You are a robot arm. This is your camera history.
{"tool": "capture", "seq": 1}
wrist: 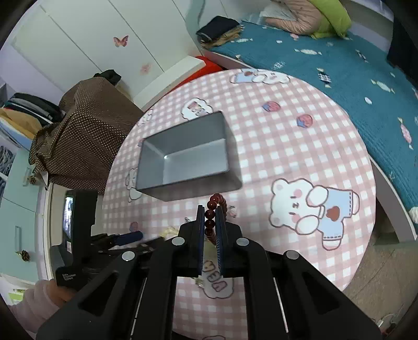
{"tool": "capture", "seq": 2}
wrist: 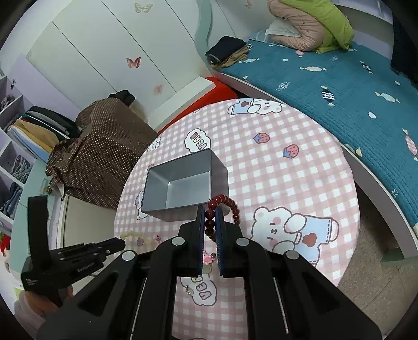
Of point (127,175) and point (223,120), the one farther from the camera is point (127,175).
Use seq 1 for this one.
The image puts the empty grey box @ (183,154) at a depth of 29.2 centimetres.
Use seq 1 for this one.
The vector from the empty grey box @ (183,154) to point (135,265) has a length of 24.7 centimetres.
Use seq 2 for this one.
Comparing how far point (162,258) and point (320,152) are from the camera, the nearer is point (162,258).
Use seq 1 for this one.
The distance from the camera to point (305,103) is 23.3 centimetres.
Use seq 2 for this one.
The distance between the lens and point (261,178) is 26.2 centimetres.
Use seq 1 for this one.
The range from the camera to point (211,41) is 93.0 centimetres.
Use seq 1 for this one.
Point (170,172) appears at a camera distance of 28.8 centimetres.
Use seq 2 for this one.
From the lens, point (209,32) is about 102.7 centimetres away.
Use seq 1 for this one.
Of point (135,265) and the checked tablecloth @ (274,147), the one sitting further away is the checked tablecloth @ (274,147).
